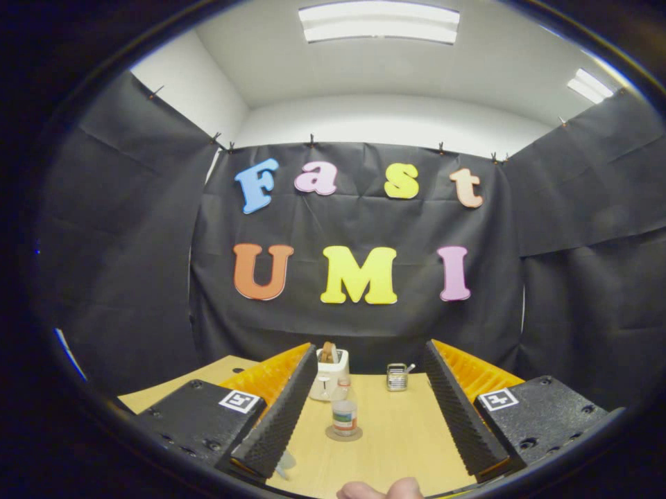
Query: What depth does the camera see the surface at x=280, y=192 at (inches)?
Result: 48.7
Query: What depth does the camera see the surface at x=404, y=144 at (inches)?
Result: 51.4
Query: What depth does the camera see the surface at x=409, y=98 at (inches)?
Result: 61.3
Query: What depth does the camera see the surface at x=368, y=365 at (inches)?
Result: 34.3
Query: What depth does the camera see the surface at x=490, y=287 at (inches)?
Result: 35.2
